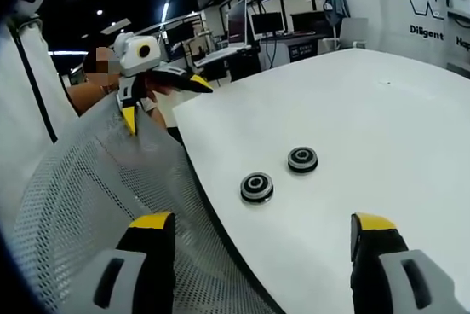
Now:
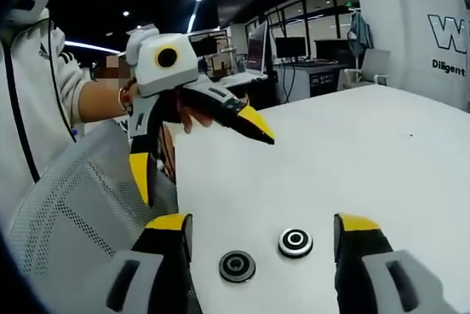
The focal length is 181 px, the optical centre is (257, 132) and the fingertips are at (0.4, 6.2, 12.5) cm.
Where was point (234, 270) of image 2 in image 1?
[255, 187]
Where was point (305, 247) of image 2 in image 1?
[311, 160]
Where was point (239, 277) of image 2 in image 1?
[260, 193]
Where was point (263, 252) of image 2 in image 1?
[276, 173]
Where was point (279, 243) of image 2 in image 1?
[288, 161]
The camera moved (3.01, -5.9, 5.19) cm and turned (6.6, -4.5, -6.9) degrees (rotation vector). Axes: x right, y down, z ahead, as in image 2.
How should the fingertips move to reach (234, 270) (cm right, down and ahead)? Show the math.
In image 1: (255, 187)
Lens distortion: too large to triangulate
Depth ≈ 15.7 cm
Right of the camera ≈ -2.5 cm
Down from the camera ≈ 15.3 cm
Offset = (right, down, depth) - fingertips = (-2.5, 15.3, 15.7) - (0.4, 6.2, 12.5) = (-2.9, 9.1, 3.2) cm
Between the fingers? no
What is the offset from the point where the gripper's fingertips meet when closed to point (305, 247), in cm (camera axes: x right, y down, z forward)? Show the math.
In image 1: (311, 160)
Lens distortion: too large to triangulate
Depth ≈ 17.6 cm
Right of the camera ≈ 5.6 cm
Down from the camera ≈ 13.4 cm
Offset = (right, down, depth) - fingertips = (5.6, 13.4, 17.6) - (0.4, 6.2, 12.5) = (5.2, 7.2, 5.1) cm
Between the fingers? no
